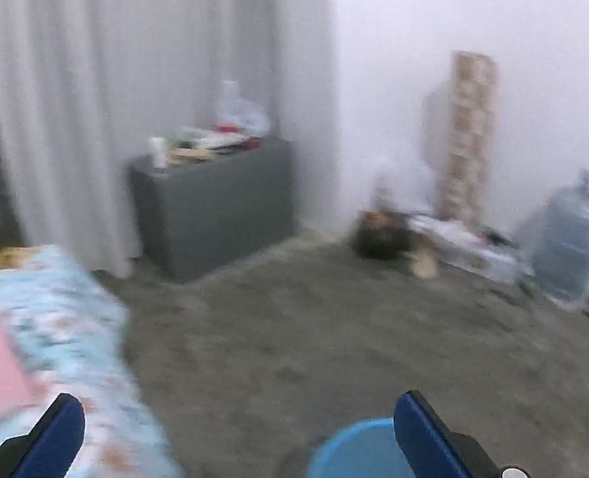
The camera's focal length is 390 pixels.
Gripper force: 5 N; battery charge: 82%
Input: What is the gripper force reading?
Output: 5 N
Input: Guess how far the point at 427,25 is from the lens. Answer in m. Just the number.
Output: 1.41
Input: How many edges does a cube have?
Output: Twelve edges
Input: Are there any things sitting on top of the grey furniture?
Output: Yes, several small items are sitting on top of it.
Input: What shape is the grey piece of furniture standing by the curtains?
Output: It is a rectangular box shape.
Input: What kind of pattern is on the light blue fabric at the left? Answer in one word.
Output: Floral
